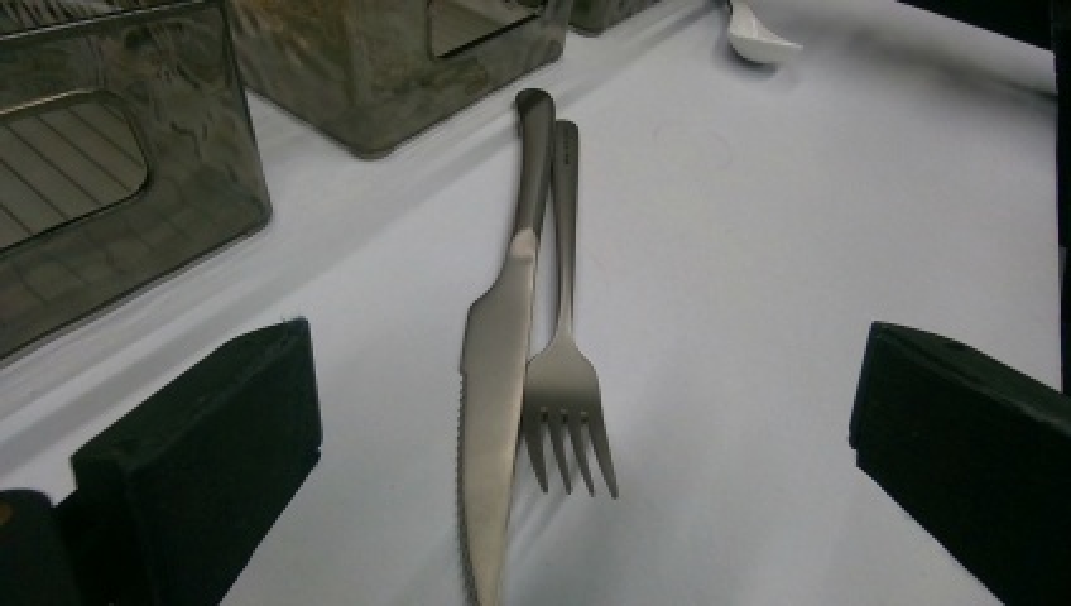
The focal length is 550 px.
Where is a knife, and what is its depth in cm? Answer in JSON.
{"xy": [501, 311], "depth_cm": 18.3}
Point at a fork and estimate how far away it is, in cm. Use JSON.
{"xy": [564, 400], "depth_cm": 16.4}
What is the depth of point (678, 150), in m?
0.27
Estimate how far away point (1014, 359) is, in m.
0.21
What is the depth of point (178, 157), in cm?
15.5
